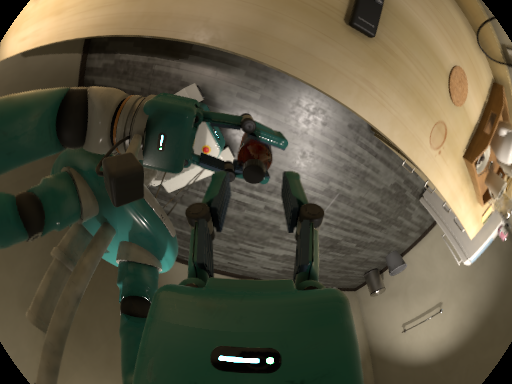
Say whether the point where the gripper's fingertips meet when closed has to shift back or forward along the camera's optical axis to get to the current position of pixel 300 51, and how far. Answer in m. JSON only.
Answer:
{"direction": "forward", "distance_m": 0.059}

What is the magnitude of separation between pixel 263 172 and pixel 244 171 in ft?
0.055

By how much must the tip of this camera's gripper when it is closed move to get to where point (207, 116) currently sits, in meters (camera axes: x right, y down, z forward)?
(-0.046, -0.074, 0.020)

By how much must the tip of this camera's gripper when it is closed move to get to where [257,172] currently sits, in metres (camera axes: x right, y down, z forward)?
(0.002, -0.018, 0.022)

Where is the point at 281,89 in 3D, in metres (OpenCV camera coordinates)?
(0.139, -0.560, 0.860)

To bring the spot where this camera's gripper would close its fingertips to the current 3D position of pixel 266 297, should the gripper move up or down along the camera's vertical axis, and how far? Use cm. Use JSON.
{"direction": "down", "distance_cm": 3.2}

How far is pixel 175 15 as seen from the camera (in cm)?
15.3

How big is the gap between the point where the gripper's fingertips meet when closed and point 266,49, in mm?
212

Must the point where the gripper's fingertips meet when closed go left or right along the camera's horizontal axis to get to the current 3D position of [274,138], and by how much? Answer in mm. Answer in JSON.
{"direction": "right", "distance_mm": 19}

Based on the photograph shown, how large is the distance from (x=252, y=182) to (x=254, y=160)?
2.0 cm

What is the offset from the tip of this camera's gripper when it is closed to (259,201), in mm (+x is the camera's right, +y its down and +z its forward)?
(26, 69, 1187)

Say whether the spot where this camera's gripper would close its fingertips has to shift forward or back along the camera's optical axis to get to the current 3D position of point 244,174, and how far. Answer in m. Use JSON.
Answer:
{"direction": "forward", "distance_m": 0.023}

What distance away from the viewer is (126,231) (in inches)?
15.18

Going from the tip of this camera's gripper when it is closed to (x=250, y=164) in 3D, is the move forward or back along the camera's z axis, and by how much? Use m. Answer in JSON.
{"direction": "forward", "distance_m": 0.019}

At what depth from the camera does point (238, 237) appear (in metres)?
1.577

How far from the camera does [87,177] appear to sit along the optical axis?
0.283 m

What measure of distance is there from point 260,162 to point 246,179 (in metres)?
0.020

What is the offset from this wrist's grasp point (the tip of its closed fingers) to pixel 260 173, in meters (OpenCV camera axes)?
(0.004, -0.018, 0.022)

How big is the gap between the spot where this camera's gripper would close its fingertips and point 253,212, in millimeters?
1264

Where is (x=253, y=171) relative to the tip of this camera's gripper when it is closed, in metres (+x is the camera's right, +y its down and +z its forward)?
(-0.002, -0.019, 0.021)
